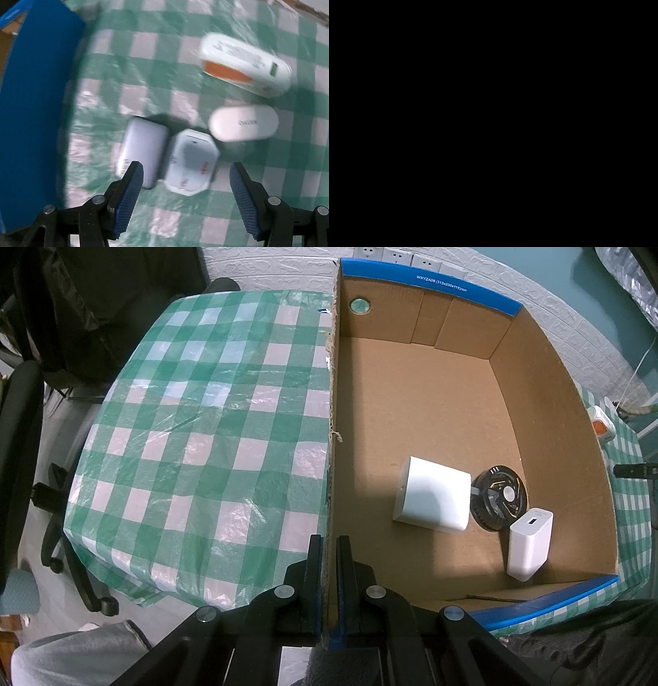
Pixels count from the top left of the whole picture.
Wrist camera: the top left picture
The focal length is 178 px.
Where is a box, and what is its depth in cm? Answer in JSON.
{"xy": [38, 96], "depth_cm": 16.4}
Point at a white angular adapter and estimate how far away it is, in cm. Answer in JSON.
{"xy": [192, 161], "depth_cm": 17.9}
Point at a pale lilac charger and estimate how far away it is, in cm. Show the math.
Pixel: (143, 152)
Edge pixels: (121, 146), (163, 158)
Apparent span = √((163 - 121)² + (158 - 146)²) = 44 px
Real span ≈ 4.3 cm
Distance = focal length · real span / apparent span = 178 · 4.3 / 44 = 17.4 cm
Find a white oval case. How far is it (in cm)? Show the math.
Pixel: (244, 122)
Edge pixels: (242, 105), (244, 141)
Apparent span = √((244 - 242)² + (141 - 105)²) = 36 px
Real span ≈ 3.7 cm
Distance = focal length · real span / apparent span = 178 · 3.7 / 36 = 18.3 cm
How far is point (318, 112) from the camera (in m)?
0.186
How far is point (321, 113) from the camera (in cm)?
18.5
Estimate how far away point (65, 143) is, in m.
0.202
